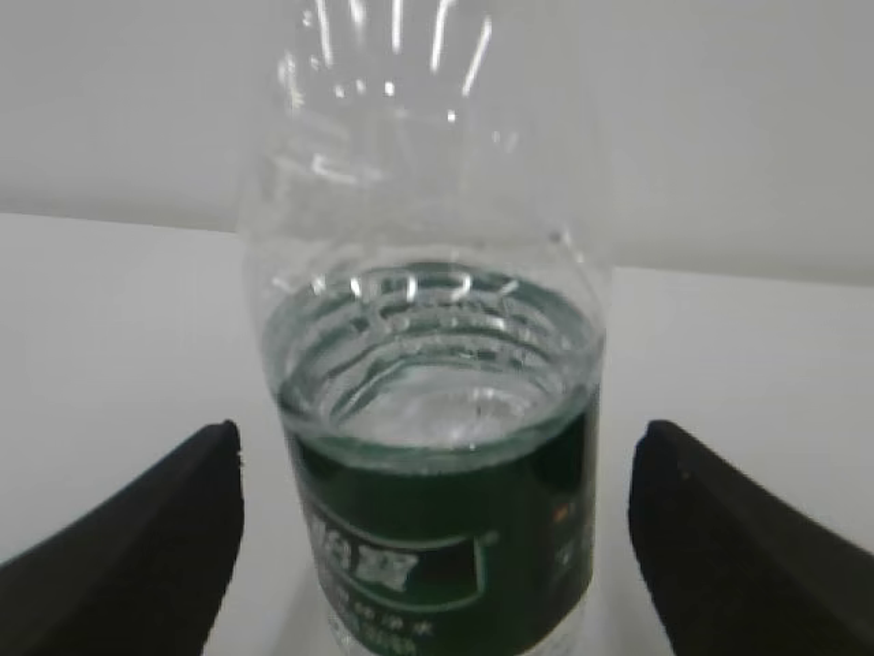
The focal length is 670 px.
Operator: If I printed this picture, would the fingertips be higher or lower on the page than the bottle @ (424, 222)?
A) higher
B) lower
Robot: B)
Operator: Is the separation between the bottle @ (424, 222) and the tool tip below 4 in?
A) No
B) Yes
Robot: A)
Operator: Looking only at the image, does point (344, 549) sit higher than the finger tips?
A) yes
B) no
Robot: B)
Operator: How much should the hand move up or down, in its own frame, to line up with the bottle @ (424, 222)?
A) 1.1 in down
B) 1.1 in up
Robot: A)
